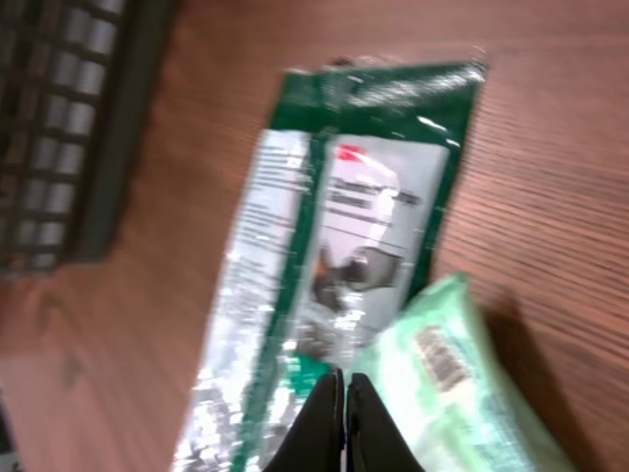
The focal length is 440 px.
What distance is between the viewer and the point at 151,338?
0.361 m

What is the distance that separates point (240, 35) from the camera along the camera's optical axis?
12.98 inches

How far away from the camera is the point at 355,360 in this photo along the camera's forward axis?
0.652 ft

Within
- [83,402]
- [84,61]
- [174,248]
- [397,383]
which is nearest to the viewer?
[397,383]

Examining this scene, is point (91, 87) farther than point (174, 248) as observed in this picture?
Yes

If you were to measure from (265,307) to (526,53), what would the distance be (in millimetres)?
179

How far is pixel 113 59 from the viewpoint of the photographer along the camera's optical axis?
0.398 m

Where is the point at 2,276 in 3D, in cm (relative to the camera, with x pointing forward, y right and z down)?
(40.8, -27.7, 3.6)

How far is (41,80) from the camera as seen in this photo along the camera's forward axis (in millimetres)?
364

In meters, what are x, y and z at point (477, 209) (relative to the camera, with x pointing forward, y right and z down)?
(0.180, 0.069, -0.011)

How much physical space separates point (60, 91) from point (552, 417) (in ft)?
1.362

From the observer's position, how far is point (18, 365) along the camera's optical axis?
2.006 ft

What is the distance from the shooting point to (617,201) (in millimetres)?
144

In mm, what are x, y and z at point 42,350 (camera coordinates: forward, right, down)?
(547, -325, 137)

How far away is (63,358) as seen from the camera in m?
0.497

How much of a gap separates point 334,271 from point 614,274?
0.119m

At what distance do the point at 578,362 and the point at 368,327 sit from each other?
85 millimetres

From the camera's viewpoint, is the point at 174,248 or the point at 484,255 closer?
the point at 484,255

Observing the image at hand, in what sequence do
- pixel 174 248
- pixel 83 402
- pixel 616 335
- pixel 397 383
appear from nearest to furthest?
1. pixel 616 335
2. pixel 397 383
3. pixel 174 248
4. pixel 83 402

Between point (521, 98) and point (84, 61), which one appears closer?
point (521, 98)

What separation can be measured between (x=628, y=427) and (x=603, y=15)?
146mm

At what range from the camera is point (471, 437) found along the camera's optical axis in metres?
0.141

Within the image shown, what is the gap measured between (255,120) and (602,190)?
21.9cm
